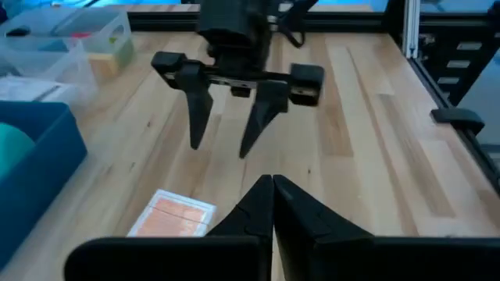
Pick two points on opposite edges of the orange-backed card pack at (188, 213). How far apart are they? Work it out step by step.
Actual size ≈ 7.0 cm
Edge pixels: (142, 213), (214, 213)
Size in the image = 214 - 142 = 72 px
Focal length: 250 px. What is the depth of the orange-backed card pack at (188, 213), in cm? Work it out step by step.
Distance from the camera = focal length × actual size / size in the image = 250 × 7.0 / 72 = 24.3 cm
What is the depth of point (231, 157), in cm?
31.7
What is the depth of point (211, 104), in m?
0.289
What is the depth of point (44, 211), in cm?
26.9
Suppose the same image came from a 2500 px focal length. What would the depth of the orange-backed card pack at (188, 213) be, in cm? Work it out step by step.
Distance from the camera = focal length × actual size / size in the image = 2500 × 7.0 / 72 = 243.1 cm
